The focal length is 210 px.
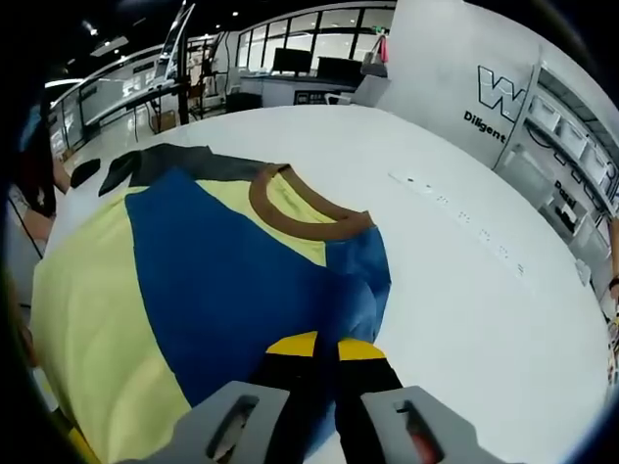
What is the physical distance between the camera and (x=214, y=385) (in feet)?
0.276

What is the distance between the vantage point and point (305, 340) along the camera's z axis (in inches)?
3.73

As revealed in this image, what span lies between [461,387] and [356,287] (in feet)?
0.393

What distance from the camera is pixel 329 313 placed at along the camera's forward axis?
4.40 inches

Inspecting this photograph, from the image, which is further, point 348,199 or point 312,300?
point 348,199

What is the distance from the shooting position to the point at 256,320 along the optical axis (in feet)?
0.384

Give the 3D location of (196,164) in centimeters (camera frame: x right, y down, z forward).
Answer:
(-15.5, -9.3, 24.3)

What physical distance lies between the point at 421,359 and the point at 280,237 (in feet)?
0.474

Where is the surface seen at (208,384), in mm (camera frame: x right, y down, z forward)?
(-60, 85, 84)

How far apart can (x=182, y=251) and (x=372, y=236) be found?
16.0cm

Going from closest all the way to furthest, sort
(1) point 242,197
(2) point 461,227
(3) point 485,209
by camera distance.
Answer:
(1) point 242,197 < (2) point 461,227 < (3) point 485,209

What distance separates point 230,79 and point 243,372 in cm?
344.7

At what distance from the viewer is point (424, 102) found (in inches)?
70.91

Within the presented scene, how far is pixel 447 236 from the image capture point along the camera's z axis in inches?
8.03

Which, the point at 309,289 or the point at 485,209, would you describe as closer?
the point at 309,289

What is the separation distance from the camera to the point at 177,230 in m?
0.161

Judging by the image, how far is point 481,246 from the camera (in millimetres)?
201

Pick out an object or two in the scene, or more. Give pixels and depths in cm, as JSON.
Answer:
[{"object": "dark template", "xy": [164, 164], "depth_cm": 23.6}, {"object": "white table", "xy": [467, 290], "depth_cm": 15.2}, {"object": "brown collar", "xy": [302, 216], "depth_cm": 18.9}]
